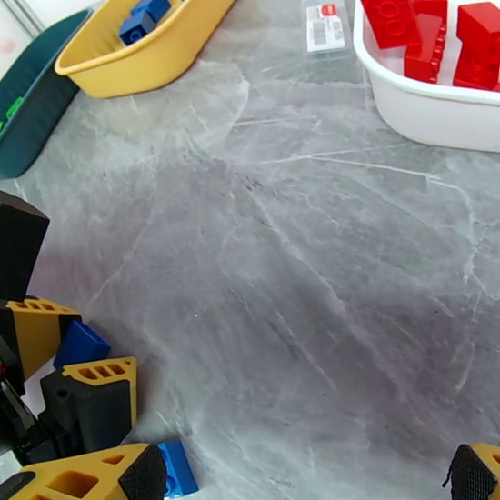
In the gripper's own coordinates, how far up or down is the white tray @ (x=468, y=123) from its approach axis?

Up 7.6 cm.

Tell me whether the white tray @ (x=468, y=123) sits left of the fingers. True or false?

False.

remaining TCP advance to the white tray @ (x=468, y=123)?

14.9 cm.

